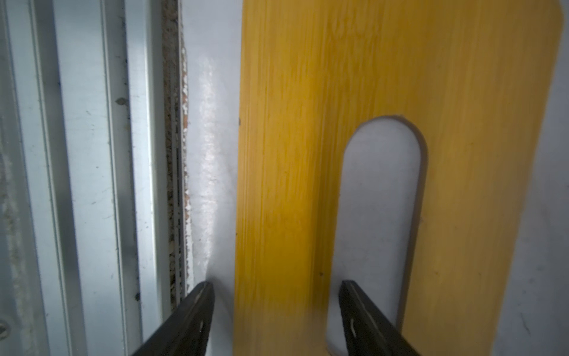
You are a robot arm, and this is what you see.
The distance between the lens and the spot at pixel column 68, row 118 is 3.5 in.
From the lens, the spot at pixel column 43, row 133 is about 3.5 in away.
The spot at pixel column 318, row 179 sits 3.5 in from the camera.
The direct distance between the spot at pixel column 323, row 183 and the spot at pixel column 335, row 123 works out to 1.0 in.
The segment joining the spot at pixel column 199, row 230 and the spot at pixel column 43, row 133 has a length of 3.1 in.
